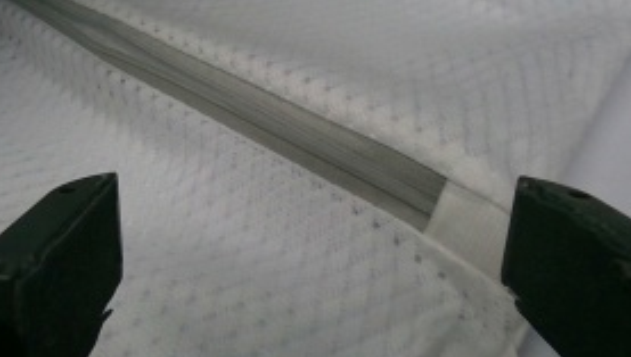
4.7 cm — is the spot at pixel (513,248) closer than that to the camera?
no
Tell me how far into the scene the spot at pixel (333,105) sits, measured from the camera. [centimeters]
about 14.2 cm
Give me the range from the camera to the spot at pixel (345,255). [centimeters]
about 13.4 cm
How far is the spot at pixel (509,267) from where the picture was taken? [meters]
about 0.096 m
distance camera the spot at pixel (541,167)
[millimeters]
about 138 mm
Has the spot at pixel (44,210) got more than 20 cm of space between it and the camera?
no
